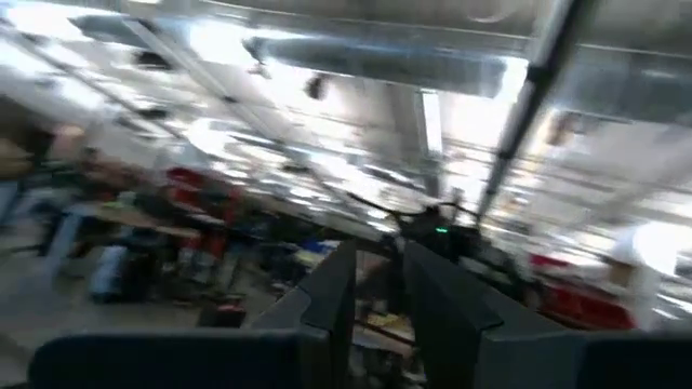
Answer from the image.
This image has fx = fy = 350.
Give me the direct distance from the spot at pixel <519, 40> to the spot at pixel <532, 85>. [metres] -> 0.6 m.
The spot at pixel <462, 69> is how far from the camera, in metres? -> 2.7 m.
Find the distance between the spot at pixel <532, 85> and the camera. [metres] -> 2.0 m.
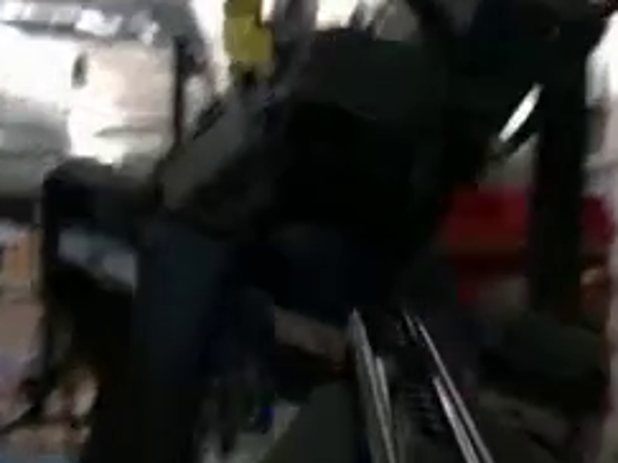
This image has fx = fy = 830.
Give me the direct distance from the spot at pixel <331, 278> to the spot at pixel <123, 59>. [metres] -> 5.1 m.
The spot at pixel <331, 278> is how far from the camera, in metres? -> 0.3 m.
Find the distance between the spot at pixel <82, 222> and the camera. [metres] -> 0.3 m.
